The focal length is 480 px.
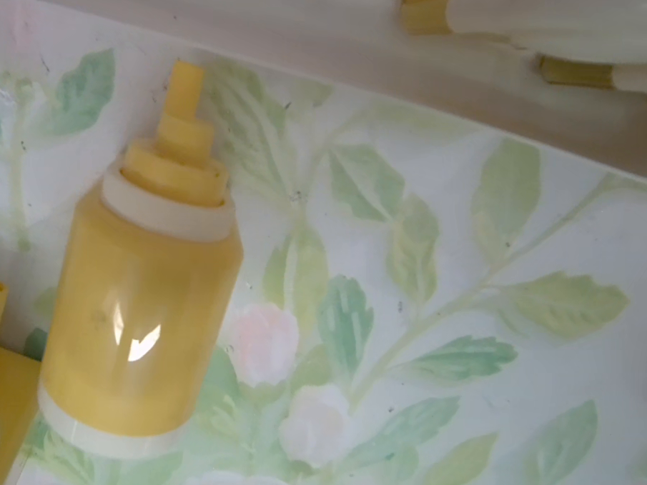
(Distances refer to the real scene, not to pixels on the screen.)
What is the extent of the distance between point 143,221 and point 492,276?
0.541 feet

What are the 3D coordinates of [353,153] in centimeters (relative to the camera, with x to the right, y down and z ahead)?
(0.9, -3.2, 19.6)

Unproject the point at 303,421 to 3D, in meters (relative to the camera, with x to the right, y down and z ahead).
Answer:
(-0.012, 0.081, 0.237)

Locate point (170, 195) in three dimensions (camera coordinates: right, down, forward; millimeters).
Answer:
(-39, -11, 115)

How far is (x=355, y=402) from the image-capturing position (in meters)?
0.240

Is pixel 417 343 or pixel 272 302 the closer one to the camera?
pixel 272 302

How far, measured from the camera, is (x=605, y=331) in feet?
0.831

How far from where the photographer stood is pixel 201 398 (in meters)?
0.220

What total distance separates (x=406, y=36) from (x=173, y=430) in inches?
5.84

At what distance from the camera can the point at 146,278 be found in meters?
0.109

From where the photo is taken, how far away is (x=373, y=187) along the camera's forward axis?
203mm

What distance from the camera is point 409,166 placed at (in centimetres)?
20.3

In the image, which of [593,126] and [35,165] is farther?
[593,126]

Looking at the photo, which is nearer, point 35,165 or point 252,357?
point 35,165

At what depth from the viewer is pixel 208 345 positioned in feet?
0.424

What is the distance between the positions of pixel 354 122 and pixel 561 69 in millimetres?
69

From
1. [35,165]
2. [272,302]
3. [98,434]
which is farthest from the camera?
[272,302]

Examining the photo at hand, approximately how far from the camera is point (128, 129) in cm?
17.1

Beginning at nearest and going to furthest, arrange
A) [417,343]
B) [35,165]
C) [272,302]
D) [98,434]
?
[98,434], [35,165], [272,302], [417,343]

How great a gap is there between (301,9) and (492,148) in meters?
0.090

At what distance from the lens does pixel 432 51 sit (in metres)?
0.190

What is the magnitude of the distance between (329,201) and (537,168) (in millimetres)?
81
